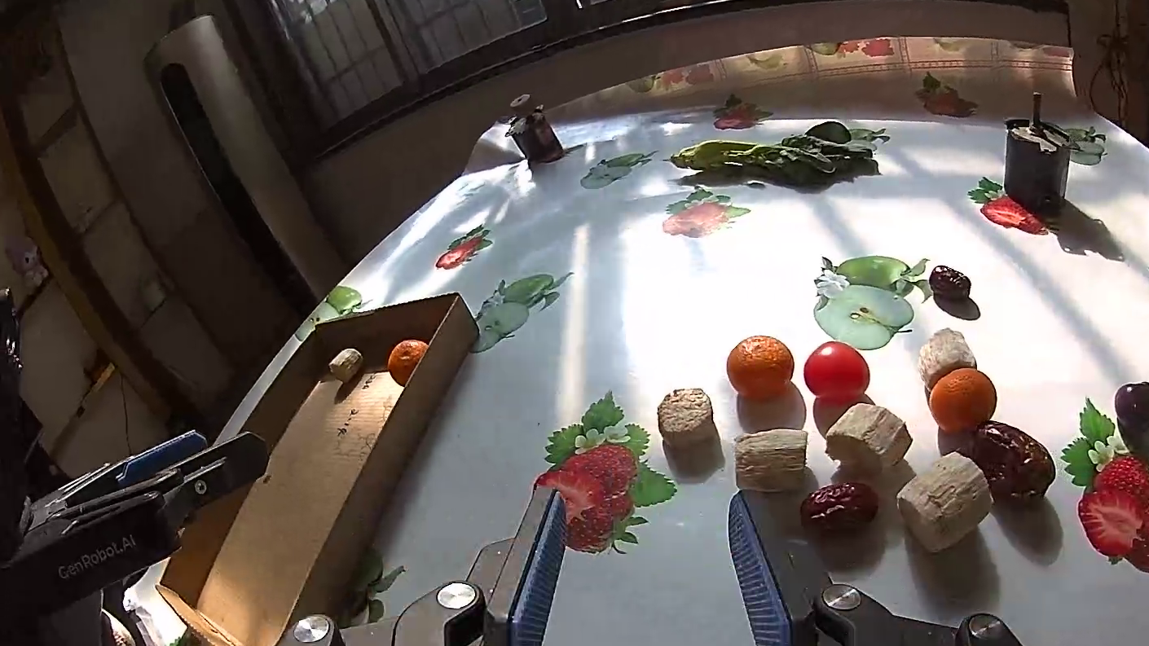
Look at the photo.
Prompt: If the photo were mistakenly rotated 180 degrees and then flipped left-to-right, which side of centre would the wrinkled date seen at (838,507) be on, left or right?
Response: right

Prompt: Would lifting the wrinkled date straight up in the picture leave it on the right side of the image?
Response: yes

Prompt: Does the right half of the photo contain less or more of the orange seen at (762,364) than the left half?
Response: more

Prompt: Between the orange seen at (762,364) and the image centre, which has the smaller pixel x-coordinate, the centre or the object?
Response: the centre

